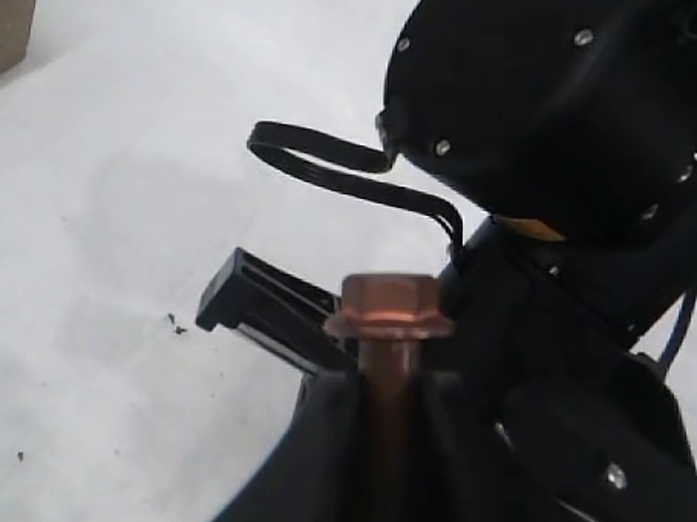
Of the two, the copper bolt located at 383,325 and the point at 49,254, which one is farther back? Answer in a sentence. Comparing the point at 49,254 and the copper bolt located at 383,325, the more distant object is the point at 49,254.
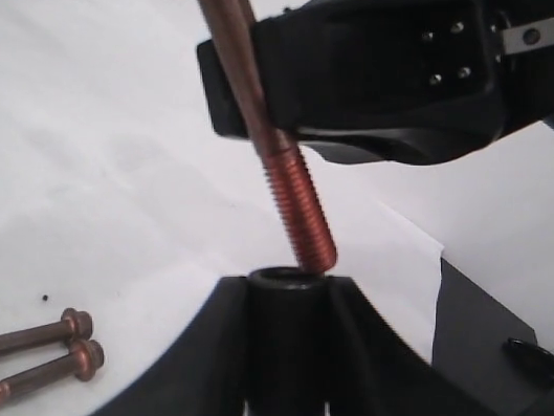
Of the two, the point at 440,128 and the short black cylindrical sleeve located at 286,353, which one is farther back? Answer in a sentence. Comparing the short black cylindrical sleeve located at 286,353 and the point at 440,128, the more distant object is the point at 440,128.
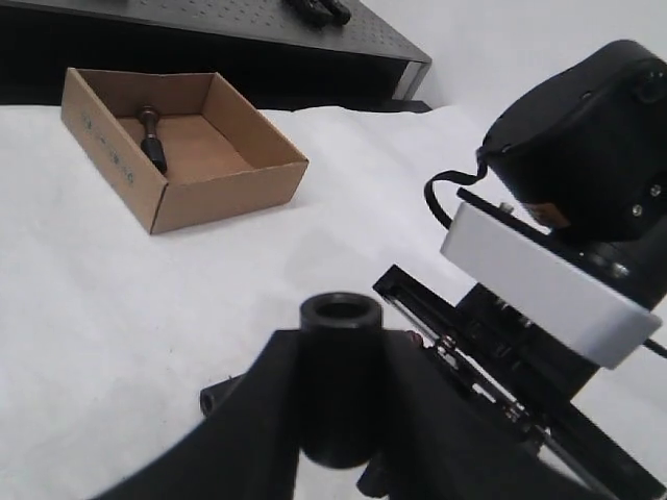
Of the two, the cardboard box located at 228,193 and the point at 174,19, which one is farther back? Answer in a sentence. Comparing the point at 174,19 and the cardboard box located at 228,193, the more distant object is the point at 174,19.
